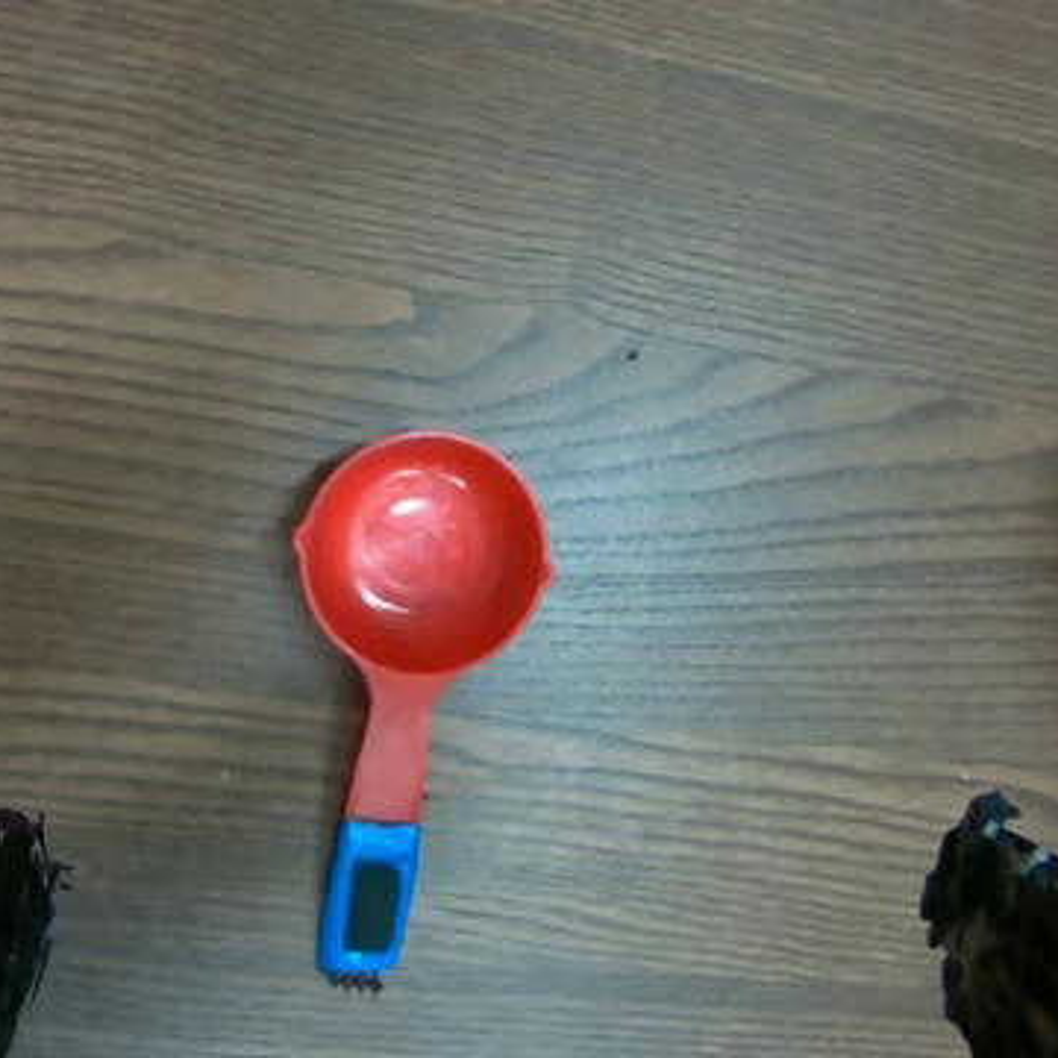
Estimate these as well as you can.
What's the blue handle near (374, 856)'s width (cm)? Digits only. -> 2.1
